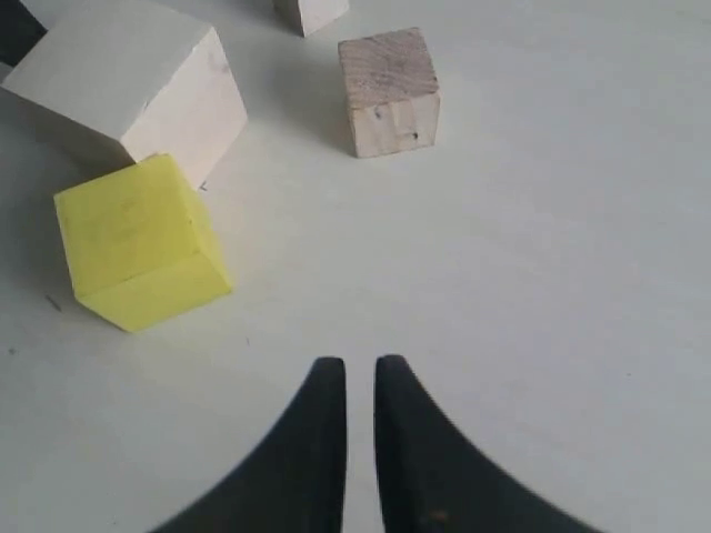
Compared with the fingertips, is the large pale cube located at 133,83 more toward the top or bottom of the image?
Top

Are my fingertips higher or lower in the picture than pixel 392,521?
Higher

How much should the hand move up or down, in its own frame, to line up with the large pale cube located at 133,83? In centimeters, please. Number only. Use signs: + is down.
-5.4

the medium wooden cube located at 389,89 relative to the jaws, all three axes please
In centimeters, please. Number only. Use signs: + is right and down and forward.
(+2.1, -4.9, +21.0)

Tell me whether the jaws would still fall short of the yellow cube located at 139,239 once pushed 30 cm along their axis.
Nope

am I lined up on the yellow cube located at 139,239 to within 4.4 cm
Nope

